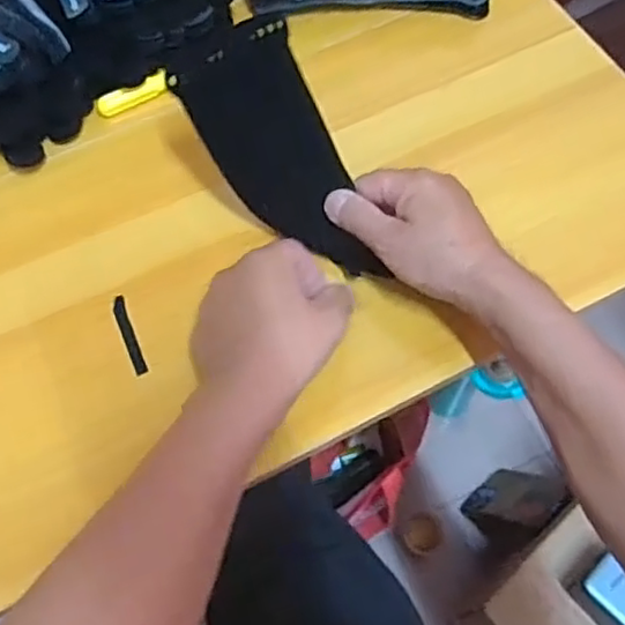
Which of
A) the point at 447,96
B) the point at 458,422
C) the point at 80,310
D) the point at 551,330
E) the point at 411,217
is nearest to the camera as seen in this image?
the point at 551,330

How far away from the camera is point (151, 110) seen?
1.897ft

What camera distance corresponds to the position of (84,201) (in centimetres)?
56.8

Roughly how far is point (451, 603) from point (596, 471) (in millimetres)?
638

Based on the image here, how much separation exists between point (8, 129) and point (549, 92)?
416 mm

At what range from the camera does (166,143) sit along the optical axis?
575mm

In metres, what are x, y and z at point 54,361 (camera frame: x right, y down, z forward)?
(-0.172, 0.031, 0.495)

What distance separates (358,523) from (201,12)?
562mm

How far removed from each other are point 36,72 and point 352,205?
0.813 ft

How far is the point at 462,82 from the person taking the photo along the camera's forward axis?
579 millimetres

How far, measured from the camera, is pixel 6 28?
0.505 meters

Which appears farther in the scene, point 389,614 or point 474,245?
point 389,614

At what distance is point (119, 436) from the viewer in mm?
485

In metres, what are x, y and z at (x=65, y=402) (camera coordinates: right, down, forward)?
(-0.161, 0.058, 0.487)

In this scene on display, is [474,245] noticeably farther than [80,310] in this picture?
No

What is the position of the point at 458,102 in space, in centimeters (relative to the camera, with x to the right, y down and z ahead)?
(11.6, -16.8, 57.9)

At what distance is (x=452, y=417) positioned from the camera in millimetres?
1037

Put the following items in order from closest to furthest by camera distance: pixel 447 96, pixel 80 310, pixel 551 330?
pixel 551 330, pixel 80 310, pixel 447 96

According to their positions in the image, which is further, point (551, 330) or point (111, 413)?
point (111, 413)

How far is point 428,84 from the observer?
0.583 meters

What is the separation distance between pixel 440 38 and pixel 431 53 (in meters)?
0.019

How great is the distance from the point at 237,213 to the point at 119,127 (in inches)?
4.99

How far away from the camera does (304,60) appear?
0.592 metres
